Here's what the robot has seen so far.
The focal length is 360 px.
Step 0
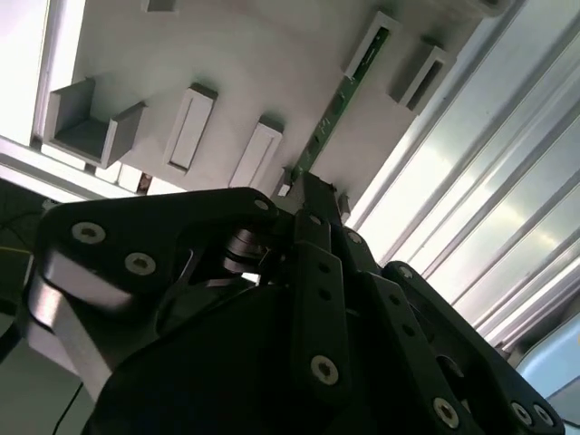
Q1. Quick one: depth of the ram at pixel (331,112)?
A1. 22.6 centimeters

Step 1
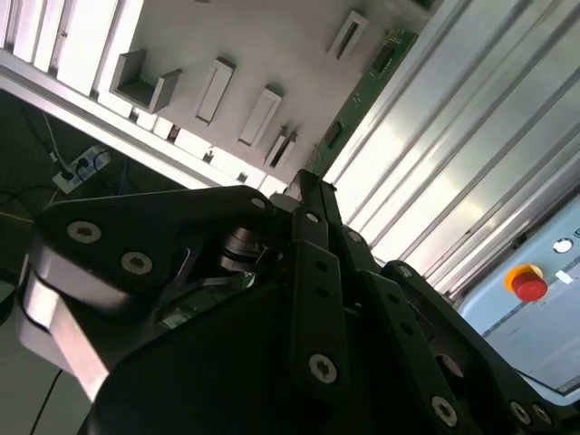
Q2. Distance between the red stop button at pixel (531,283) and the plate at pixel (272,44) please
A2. 33.4 centimeters

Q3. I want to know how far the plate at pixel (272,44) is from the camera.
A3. 29.9 centimeters

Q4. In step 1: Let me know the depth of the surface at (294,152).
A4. 34.6 centimeters

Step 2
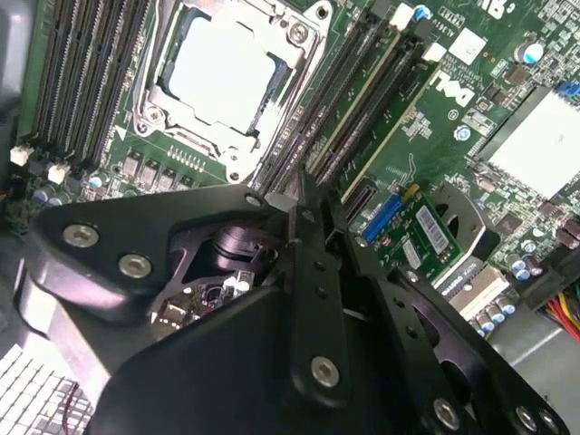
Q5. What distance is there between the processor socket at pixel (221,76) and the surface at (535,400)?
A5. 16.9 centimeters

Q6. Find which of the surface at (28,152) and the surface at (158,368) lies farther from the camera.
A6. The surface at (28,152)

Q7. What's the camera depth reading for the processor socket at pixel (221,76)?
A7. 17.2 centimeters

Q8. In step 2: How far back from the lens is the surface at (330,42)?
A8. 16.8 centimeters

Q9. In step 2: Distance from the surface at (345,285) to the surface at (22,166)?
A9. 20.8 centimeters

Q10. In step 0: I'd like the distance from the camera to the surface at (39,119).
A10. 24.9 centimeters

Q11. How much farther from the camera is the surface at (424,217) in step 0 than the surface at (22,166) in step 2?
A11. 6.9 centimeters

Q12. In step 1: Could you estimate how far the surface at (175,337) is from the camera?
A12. 6.6 centimeters

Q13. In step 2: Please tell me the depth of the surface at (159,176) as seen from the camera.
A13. 20.6 centimeters

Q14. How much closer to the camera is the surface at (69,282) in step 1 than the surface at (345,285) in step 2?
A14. 4.4 centimeters

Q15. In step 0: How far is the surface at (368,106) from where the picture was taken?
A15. 22.9 centimeters

